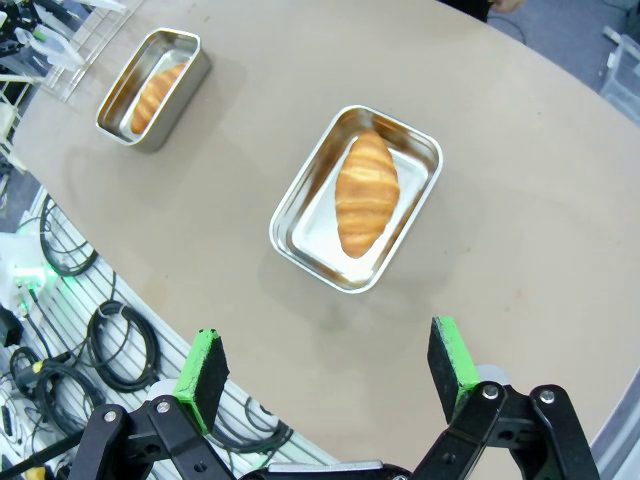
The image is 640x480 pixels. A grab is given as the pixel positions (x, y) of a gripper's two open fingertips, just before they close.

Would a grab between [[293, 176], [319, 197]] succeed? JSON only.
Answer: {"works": true}

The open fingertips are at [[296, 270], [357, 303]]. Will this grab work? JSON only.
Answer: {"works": false, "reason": "finger_hits_object"}

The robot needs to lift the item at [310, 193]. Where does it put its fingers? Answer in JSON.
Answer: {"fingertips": [[331, 181], [397, 221]]}

